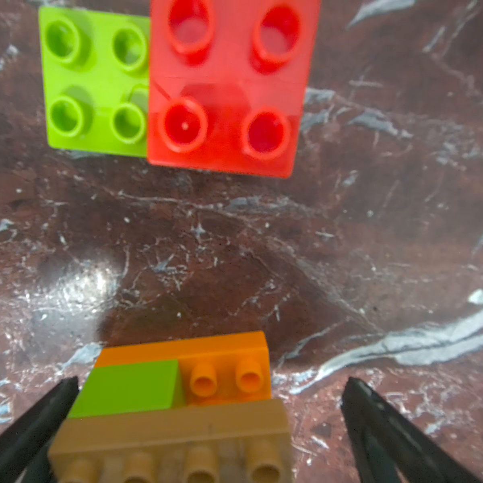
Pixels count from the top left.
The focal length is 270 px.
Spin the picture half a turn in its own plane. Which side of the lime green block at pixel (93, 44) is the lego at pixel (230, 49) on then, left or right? left
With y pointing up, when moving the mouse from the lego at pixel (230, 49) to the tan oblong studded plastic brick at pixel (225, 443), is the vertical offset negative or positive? negative
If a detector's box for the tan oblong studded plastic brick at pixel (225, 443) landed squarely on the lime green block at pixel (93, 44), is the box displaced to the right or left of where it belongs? left
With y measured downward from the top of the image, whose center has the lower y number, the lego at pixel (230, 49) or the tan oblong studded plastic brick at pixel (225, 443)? the lego
